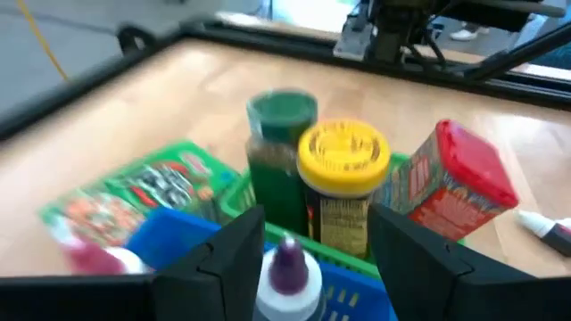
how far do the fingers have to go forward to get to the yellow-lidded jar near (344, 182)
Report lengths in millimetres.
The yellow-lidded jar near (344, 182): 30 mm.
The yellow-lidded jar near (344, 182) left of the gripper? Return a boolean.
false
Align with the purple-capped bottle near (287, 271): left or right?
The purple-capped bottle near (287, 271)? left.
